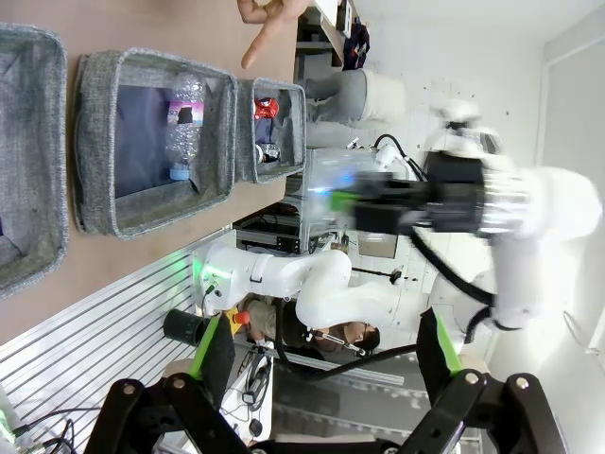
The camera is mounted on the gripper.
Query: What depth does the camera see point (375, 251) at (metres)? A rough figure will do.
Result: 2.86 m
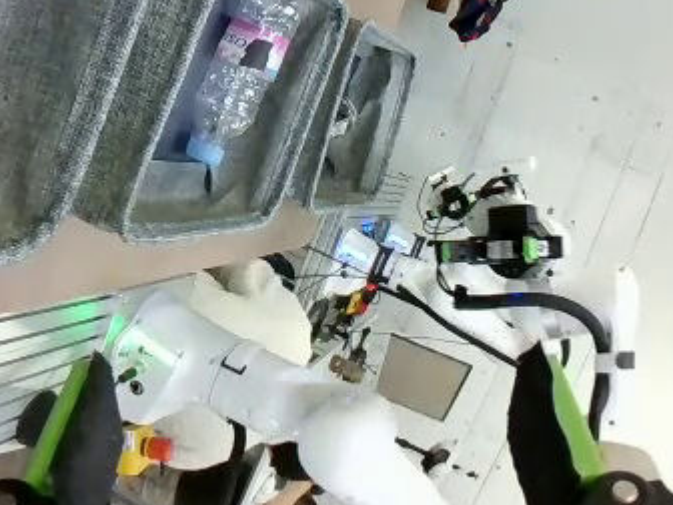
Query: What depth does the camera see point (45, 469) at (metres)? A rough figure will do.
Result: 0.11 m
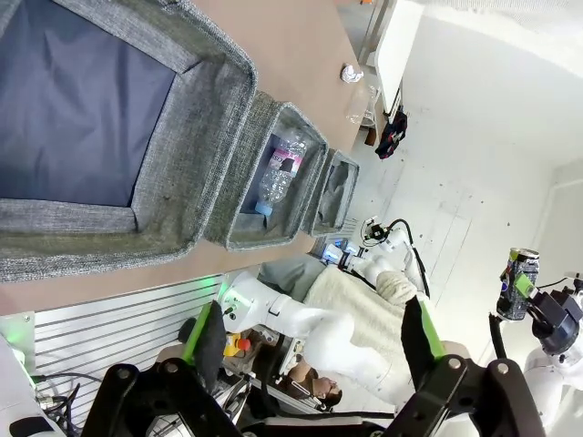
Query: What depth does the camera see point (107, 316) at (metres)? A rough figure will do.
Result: 0.55 m
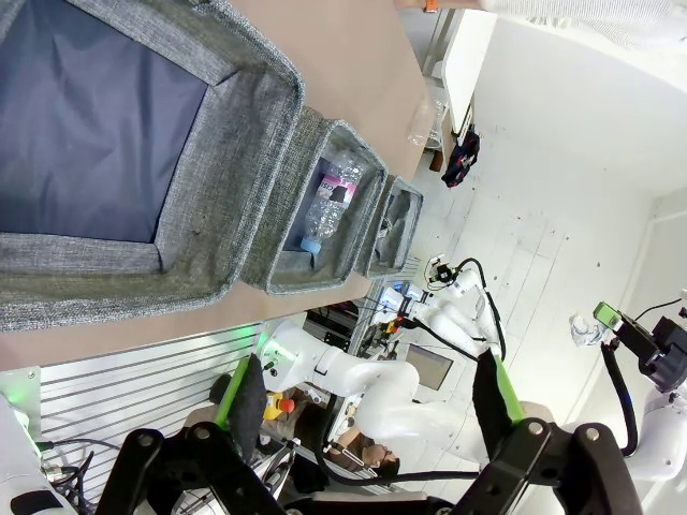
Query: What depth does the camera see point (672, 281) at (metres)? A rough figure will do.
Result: 2.21 m
